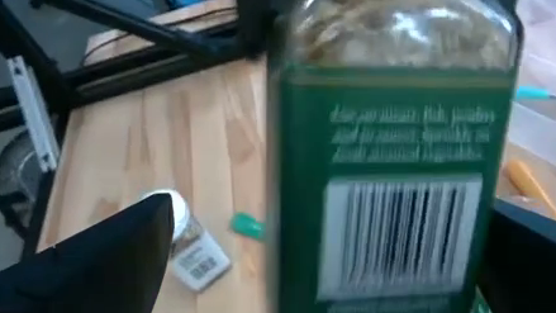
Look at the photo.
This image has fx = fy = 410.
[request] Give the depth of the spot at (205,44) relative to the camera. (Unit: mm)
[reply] 572
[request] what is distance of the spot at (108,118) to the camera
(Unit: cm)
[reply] 58.1
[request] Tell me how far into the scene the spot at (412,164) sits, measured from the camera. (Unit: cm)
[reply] 7.2
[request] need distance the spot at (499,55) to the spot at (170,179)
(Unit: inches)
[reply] 17.7
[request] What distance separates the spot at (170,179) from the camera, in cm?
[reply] 48.5
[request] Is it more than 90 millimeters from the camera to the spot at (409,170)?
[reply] no
